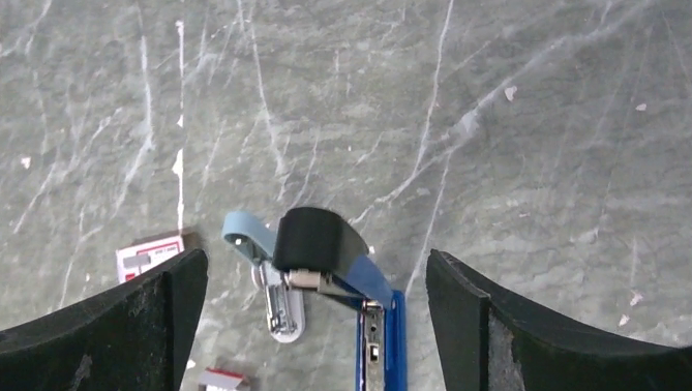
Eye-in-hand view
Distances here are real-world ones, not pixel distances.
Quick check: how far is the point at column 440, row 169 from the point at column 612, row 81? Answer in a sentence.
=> The point at column 612, row 81 lies at a distance from the point at column 440, row 169 of about 4.7 inches.
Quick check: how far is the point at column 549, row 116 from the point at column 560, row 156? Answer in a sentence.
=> The point at column 560, row 156 lies at a distance from the point at column 549, row 116 of about 1.1 inches.
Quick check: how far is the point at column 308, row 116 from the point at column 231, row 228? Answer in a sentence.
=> The point at column 231, row 228 lies at a distance from the point at column 308, row 116 of about 4.5 inches.
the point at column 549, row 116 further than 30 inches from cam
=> No
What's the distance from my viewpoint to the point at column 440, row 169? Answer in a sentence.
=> The point at column 440, row 169 has a depth from the camera of 12.3 inches.
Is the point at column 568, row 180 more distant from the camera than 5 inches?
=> Yes
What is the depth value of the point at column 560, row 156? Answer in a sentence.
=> From the viewpoint of this photo, the point at column 560, row 156 is 11.4 inches away.
